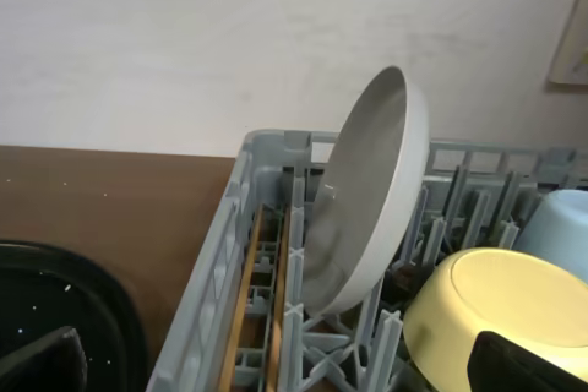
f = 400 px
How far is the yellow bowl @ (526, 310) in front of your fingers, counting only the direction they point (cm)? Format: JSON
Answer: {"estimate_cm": 10.3}
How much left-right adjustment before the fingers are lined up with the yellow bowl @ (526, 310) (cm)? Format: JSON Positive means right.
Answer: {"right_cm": 14.0}
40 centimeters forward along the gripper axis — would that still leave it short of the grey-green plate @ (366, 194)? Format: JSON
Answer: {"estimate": false}
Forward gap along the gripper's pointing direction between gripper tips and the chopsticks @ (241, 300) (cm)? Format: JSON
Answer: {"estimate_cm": 19.4}
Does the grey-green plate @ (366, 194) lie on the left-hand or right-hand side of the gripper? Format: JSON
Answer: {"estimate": "right"}
